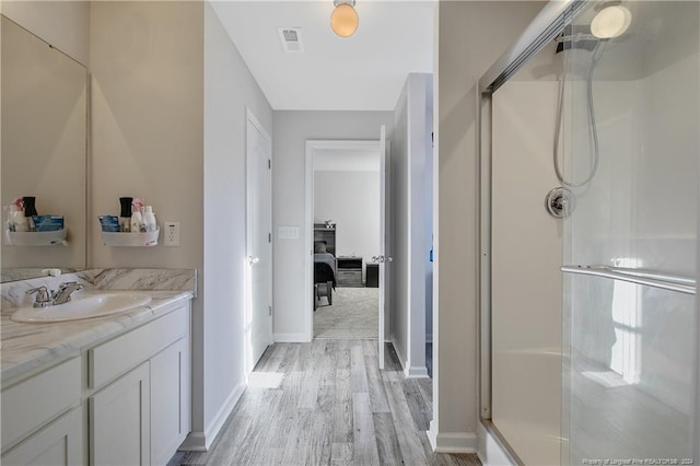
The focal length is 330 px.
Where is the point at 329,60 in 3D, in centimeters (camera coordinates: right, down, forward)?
(-15, -129, 246)

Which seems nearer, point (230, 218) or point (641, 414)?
point (641, 414)

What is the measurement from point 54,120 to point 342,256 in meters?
6.33

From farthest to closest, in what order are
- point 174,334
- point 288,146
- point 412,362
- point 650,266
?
point 288,146 > point 412,362 > point 174,334 > point 650,266

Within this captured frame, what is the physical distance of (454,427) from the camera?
177cm

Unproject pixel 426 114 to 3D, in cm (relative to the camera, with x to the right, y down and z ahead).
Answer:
(65, -102, 283)

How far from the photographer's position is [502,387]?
171 centimetres

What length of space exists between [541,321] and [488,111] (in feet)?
3.93

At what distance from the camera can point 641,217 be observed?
1.20 meters

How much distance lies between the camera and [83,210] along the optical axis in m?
1.71

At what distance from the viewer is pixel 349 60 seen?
247 cm

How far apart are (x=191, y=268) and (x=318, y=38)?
1664mm

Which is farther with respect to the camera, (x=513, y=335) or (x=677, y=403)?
(x=513, y=335)

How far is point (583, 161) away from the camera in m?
1.29

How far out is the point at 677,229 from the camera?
1116mm

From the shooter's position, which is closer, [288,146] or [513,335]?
[513,335]

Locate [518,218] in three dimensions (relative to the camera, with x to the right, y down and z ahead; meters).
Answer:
(0.93, -0.08, 1.82)

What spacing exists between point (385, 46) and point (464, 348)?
1998 millimetres

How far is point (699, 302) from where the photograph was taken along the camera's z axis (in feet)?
2.69

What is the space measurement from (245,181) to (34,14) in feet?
4.44

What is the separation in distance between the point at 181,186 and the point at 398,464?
1.82 metres

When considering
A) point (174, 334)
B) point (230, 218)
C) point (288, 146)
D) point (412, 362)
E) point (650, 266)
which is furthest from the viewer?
point (288, 146)

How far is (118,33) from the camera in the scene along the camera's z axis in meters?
1.74
